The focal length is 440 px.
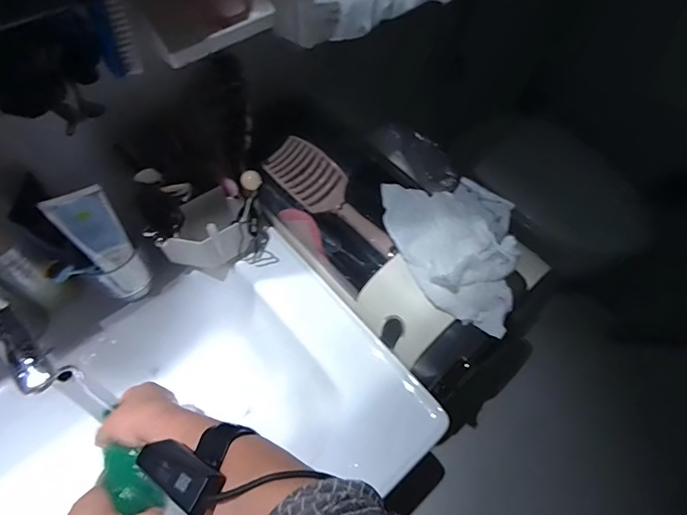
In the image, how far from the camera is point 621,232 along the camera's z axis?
128.6cm

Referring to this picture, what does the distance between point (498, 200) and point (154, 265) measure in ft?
1.837

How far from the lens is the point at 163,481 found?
344 millimetres

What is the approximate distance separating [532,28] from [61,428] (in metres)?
1.406

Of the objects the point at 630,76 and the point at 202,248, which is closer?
the point at 202,248

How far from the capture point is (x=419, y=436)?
0.485 meters

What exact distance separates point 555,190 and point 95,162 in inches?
50.66

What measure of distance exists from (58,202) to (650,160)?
4.615ft

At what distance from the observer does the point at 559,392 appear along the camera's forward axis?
4.285ft

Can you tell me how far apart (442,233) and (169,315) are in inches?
15.37

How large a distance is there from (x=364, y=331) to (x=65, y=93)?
39.8 cm

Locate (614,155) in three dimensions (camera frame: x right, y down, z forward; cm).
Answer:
(78.4, -29.4, 127.6)

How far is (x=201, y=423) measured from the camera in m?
0.432

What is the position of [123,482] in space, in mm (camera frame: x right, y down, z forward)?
(-217, 223, 440)

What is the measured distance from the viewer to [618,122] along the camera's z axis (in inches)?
49.34

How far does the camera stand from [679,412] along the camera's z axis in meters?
1.076

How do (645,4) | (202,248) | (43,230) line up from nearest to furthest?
1. (43,230)
2. (202,248)
3. (645,4)

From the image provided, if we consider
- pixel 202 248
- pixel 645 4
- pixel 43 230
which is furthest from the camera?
pixel 645 4

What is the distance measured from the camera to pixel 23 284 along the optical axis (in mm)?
508

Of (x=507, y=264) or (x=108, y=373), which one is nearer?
(x=507, y=264)

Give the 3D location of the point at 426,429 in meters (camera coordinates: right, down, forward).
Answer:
(0.092, 0.190, 0.488)

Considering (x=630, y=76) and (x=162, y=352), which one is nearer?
(x=162, y=352)

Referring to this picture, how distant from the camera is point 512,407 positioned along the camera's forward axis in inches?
51.02
